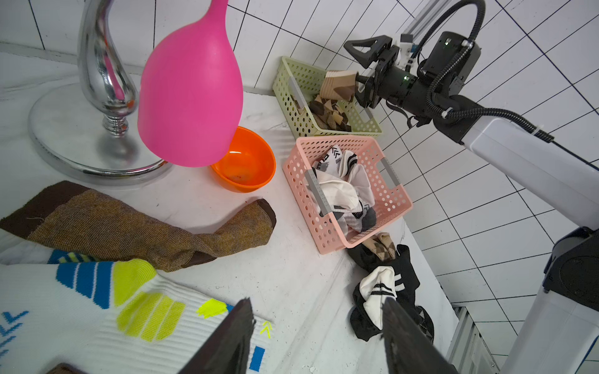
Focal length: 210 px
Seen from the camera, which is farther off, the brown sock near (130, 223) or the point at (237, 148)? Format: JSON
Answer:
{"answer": "point at (237, 148)"}
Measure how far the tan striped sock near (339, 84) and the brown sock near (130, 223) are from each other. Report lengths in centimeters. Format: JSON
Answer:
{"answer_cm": 49.4}
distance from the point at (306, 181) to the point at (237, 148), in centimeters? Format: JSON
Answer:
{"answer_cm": 13.5}
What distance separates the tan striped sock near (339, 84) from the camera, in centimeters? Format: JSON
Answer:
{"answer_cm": 53.2}
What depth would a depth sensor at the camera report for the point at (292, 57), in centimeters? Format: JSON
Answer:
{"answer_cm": 52.5}
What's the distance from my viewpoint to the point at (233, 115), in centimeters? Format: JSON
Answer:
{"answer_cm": 18.8}
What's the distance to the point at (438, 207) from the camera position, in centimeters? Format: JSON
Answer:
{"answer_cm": 63.1}
